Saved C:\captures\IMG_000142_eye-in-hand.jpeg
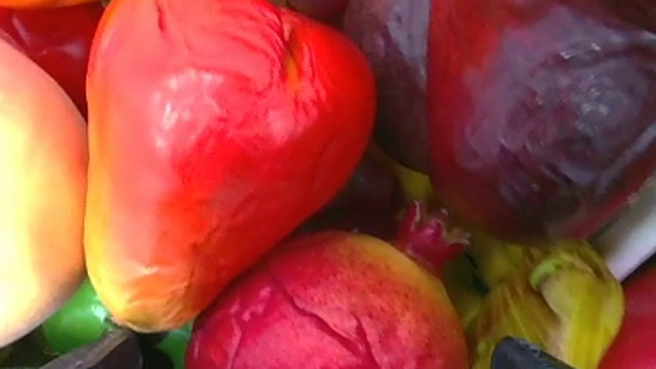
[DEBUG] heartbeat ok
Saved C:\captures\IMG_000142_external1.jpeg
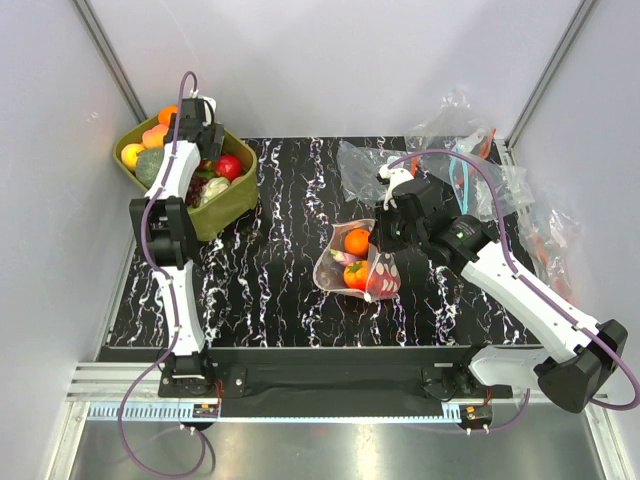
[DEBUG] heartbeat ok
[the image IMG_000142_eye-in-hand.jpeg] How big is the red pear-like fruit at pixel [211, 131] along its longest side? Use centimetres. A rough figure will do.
about 7 centimeters
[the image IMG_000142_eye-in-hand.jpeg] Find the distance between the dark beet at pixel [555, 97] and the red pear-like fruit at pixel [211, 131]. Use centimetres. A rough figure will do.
about 6 centimeters
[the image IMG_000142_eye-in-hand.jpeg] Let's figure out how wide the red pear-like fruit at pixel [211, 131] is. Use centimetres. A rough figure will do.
about 5 centimeters
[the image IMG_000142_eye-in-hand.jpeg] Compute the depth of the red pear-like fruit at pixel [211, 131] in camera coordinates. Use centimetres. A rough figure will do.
about 12 centimeters
